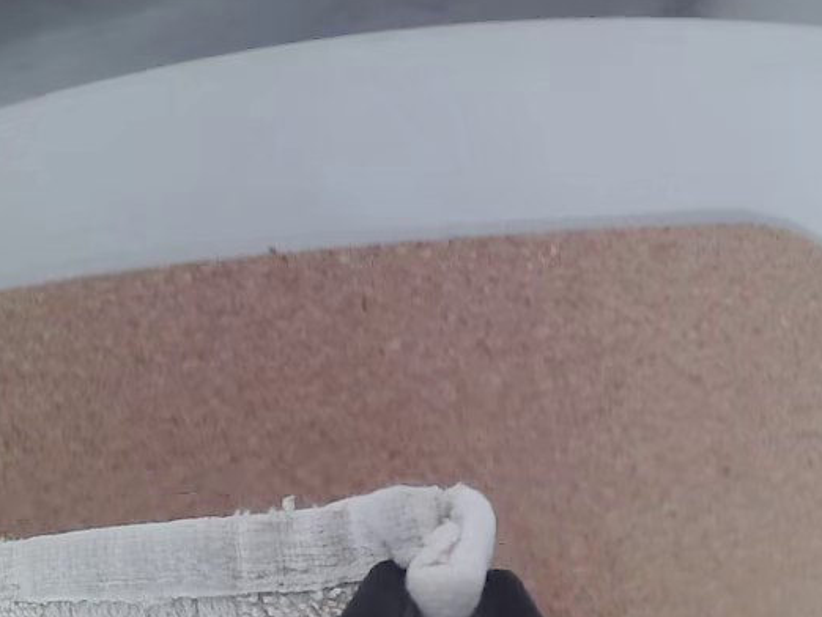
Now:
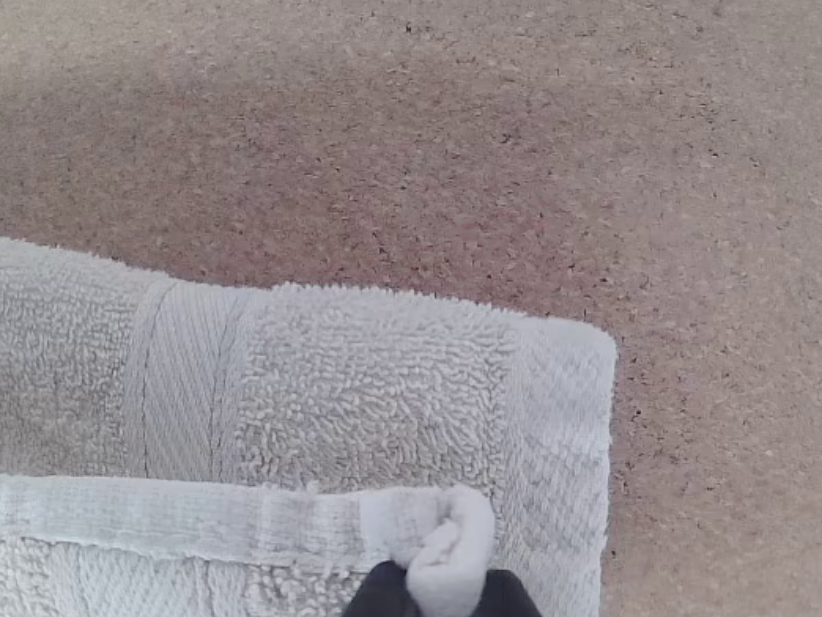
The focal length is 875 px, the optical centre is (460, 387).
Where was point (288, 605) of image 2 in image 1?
moved
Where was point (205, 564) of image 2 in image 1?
moved
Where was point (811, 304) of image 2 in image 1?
out of view
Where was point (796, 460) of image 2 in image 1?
out of view
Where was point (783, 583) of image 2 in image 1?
out of view
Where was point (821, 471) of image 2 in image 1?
out of view
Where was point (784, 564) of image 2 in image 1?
out of view
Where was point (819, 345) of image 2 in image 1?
out of view
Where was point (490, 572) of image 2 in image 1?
on the gripper
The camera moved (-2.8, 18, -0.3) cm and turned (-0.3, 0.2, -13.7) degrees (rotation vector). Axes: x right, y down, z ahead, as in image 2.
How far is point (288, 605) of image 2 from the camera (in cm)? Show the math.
Same point in image 1: it moved, so can't triangulate
Estimated depth ~ 10.3 cm
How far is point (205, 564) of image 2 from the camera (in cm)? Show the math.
Same point in image 1: it moved, so can't triangulate
Estimated depth ~ 10.4 cm
